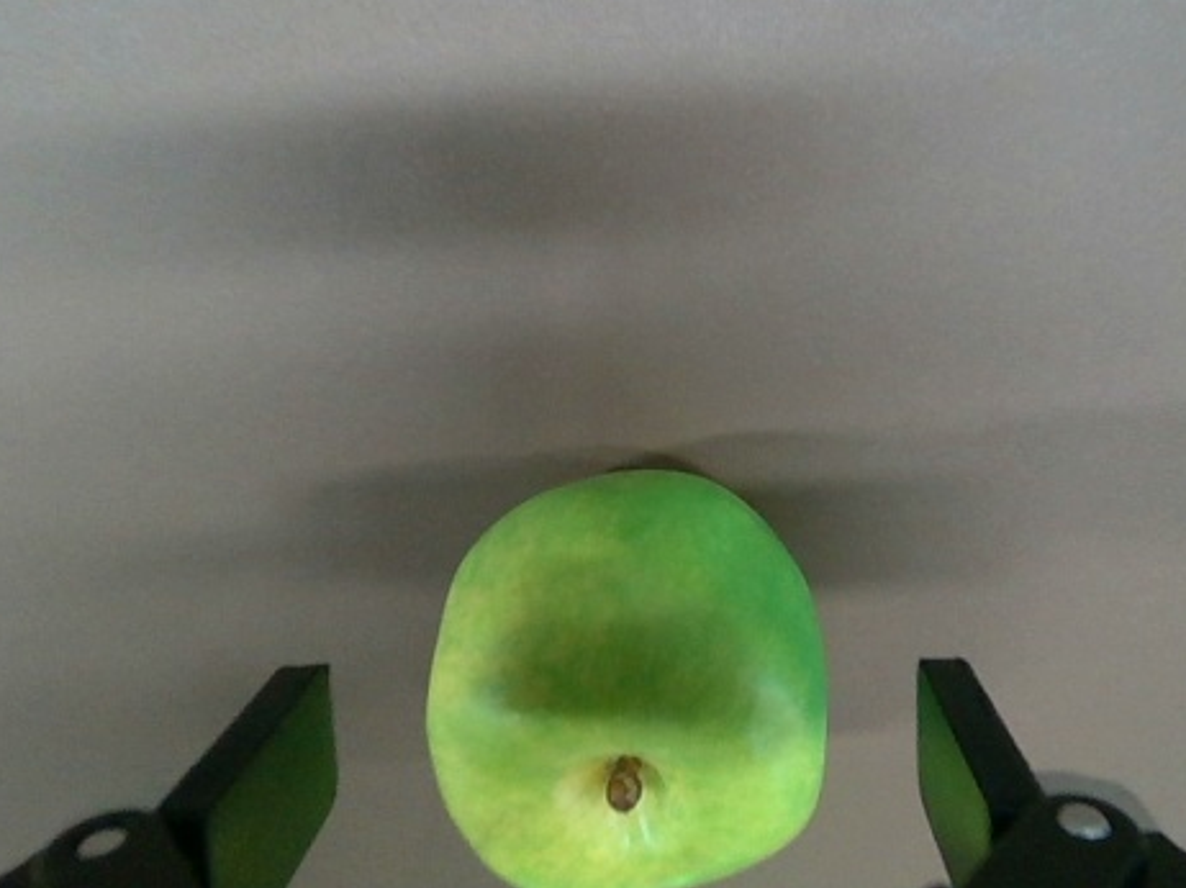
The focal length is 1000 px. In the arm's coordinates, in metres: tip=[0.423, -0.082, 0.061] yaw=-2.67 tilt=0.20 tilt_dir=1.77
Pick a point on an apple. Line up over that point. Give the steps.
Apple: pixel (630, 673)
Spot straight below the gripper: (628, 665)
Gap right in the picture ~ 0.000 m
Gap up in the picture ~ -0.002 m
Picture right, in the arm's axes = (cos(yaw), sin(yaw)) = (cos(-2.67), sin(-2.67)) = (-0.891, -0.454)
Picture up, in the arm's axes = (-sin(yaw), cos(yaw)) = (0.454, -0.891)
Move = gap right * picture right + gap up * picture up = 0.000 * (-0.891, -0.454) + (-0.002) * (0.454, -0.891) = (-0.001, 0.002) m
New position = tip + move = (0.423, -0.082) + (-0.001, 0.002) = (0.422, -0.080) m
Distance to move = sqrt((-0.001)**2 + 0.002**2) = 0.002 m
Lined up before moving (within 0.02 m)? 0.002 < 0.02, so yes
